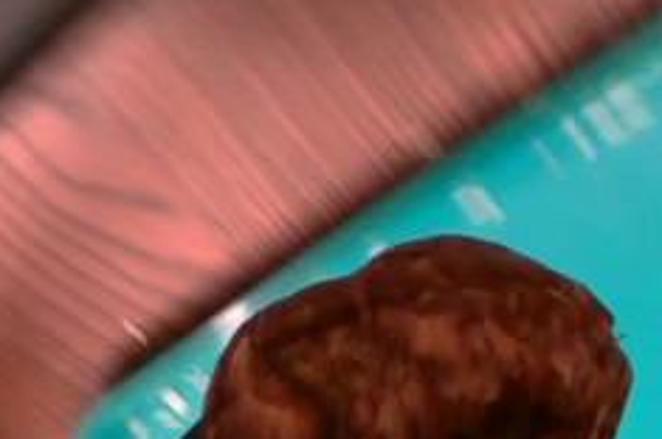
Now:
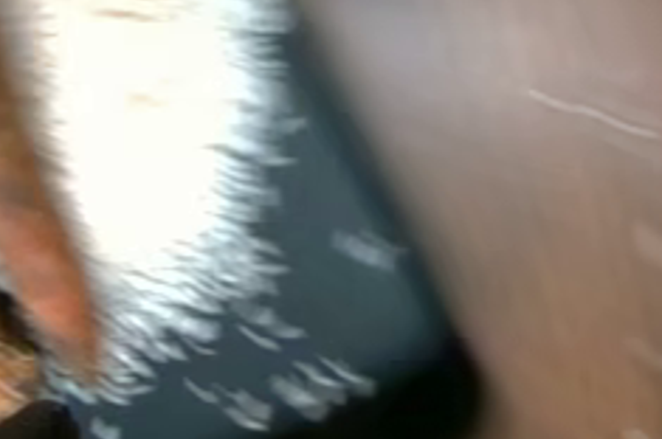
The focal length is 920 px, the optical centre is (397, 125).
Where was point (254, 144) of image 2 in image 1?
out of view
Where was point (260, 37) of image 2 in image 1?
out of view
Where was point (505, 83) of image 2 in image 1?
out of view
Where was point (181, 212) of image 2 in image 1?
out of view
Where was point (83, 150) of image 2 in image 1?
out of view
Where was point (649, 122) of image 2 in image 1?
out of view
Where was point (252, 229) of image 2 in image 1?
out of view
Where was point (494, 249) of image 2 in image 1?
out of view
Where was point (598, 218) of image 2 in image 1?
out of view
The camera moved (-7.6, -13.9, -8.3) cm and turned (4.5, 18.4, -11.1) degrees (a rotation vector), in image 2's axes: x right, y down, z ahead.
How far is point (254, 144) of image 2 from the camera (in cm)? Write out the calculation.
In image 1: out of view, so can't triangulate
Estimated depth ≈ 23.5 cm
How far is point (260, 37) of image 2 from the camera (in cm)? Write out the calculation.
In image 1: out of view, so can't triangulate
Estimated depth ≈ 22.5 cm
